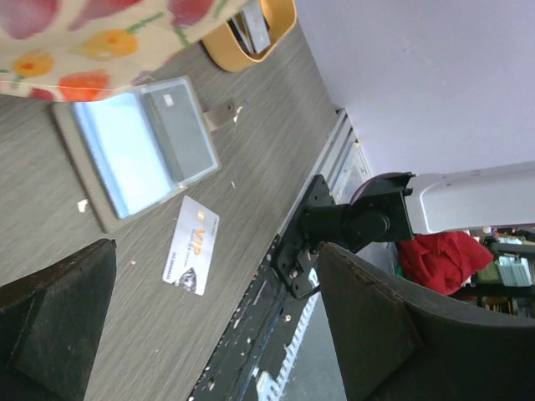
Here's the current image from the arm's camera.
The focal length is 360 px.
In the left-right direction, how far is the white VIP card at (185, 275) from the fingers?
0.031 m to the left

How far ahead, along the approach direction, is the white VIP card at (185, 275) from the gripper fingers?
0.084 m

